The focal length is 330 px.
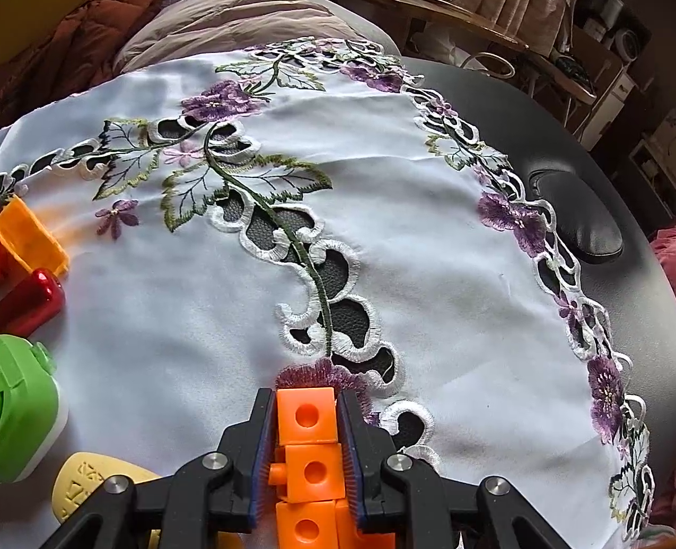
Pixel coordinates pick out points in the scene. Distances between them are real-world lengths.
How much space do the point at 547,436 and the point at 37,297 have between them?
253mm

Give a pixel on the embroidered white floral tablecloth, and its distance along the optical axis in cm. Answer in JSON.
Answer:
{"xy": [201, 315], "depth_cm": 12.9}

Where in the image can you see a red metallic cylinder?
(15,310)

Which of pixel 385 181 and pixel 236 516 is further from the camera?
pixel 385 181

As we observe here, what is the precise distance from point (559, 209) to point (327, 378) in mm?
256

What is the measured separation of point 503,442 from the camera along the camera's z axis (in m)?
0.12

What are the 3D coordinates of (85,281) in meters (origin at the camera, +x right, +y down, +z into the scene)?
(-0.123, 0.000, 0.125)

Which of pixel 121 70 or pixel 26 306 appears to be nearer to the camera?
pixel 26 306

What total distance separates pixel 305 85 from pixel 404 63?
0.496 feet

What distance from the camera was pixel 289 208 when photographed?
0.17 metres

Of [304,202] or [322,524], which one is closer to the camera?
[322,524]

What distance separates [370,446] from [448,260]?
0.12 meters

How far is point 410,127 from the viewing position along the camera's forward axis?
0.23 m

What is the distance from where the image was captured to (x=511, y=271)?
6.96 inches

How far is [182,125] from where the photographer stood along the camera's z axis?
0.625 feet

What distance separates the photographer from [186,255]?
14.3 cm

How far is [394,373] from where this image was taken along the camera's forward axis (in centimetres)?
13.1

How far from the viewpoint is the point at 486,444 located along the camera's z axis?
0.12 m

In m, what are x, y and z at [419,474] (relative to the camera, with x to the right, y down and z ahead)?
(0.022, 0.049, 0.068)
